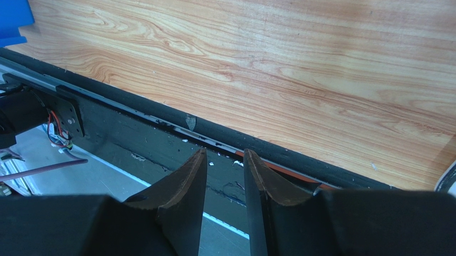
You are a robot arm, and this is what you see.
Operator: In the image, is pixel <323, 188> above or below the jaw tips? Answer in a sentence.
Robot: Pixel <323, 188> appears below the jaw tips in the image.
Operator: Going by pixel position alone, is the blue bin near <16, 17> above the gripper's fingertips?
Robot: Yep.
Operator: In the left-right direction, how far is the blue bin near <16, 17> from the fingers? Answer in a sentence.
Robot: The off-center distance of the blue bin near <16, 17> from the gripper centerline is 27 cm to the left.
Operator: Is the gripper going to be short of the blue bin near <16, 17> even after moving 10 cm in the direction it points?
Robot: Yep.
